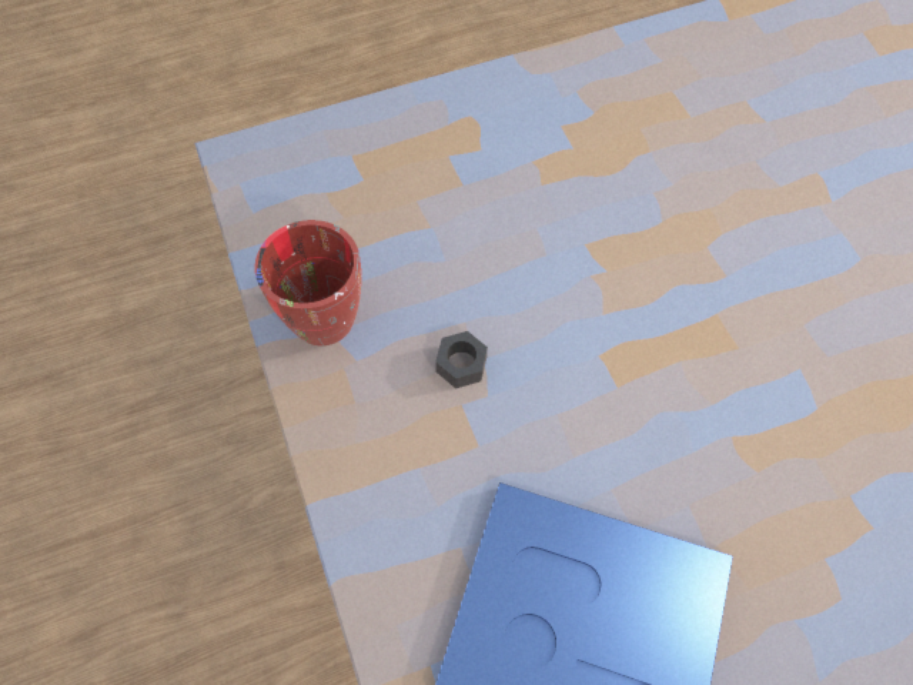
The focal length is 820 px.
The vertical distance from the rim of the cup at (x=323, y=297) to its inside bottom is 9 centimetres.
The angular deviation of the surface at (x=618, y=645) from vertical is 90 deg.
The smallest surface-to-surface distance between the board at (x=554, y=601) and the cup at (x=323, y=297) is 18 centimetres.
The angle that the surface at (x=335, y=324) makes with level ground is 81 deg.
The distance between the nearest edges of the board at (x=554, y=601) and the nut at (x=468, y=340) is 9 centimetres.
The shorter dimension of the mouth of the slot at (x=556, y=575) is 3 centimetres.
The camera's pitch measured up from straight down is 27 deg.
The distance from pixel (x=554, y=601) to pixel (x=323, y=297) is 32 centimetres.
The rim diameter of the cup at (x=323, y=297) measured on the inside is 7 centimetres.
